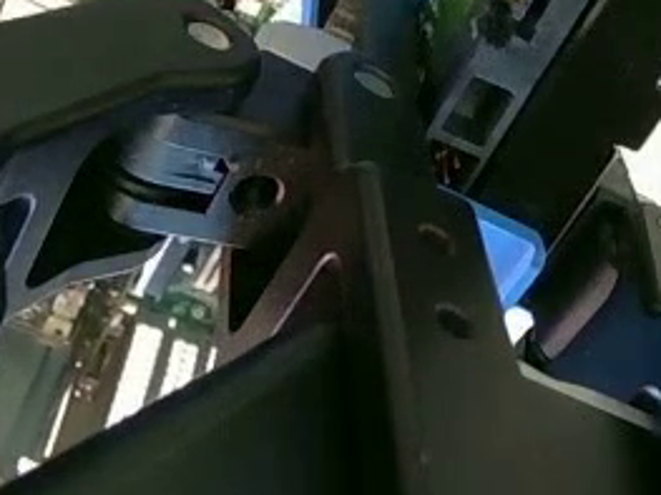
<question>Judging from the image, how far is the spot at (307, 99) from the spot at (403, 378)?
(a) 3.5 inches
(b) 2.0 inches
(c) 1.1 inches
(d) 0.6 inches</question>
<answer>b</answer>
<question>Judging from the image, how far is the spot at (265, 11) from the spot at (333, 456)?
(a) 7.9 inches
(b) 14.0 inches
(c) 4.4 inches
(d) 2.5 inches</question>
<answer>b</answer>
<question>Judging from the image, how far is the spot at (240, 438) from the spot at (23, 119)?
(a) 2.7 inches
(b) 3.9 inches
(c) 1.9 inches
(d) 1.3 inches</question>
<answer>d</answer>
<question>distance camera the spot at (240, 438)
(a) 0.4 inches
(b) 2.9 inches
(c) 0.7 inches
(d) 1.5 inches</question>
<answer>b</answer>
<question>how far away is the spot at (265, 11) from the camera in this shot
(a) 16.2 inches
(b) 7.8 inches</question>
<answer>a</answer>
